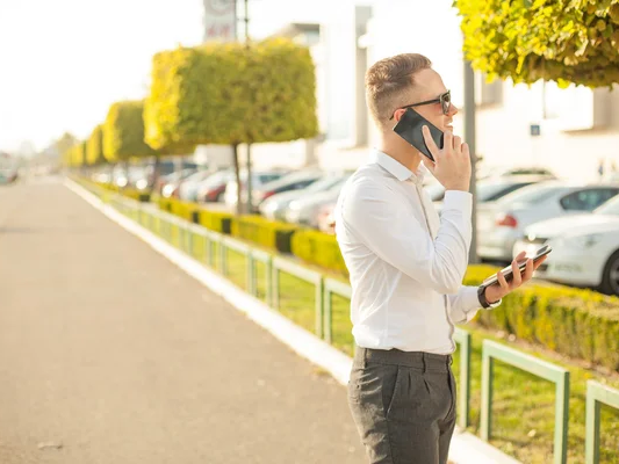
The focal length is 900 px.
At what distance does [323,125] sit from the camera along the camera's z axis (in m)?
68.3

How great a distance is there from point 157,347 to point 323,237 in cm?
657

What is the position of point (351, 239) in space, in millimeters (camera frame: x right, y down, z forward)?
(124, 22, 2687)

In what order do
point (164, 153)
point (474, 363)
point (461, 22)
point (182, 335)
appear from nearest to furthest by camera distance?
point (461, 22), point (474, 363), point (182, 335), point (164, 153)

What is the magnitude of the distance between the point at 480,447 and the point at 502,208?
940 cm

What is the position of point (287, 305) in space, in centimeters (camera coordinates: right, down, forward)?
(-27, 91, 1111)

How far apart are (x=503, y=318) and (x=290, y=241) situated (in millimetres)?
8836

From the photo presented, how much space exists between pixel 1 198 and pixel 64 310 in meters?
47.6

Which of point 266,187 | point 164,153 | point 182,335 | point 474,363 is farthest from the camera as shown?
point 164,153

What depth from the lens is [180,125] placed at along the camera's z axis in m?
21.3

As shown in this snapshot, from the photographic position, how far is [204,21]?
113 ft

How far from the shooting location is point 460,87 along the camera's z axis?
41.0 meters

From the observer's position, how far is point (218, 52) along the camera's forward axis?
2112 cm

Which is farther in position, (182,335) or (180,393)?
(182,335)

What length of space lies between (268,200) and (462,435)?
20.9 metres

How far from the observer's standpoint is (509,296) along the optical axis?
8.43 m

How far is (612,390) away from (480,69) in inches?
81.9

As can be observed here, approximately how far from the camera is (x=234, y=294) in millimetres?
12028

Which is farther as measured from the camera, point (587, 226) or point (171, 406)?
point (587, 226)

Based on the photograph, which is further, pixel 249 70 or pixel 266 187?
pixel 266 187

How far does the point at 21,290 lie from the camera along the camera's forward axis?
12980 millimetres

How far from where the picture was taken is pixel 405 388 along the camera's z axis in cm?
267

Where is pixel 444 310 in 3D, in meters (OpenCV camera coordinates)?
(0.42, 0.24, 2.80)
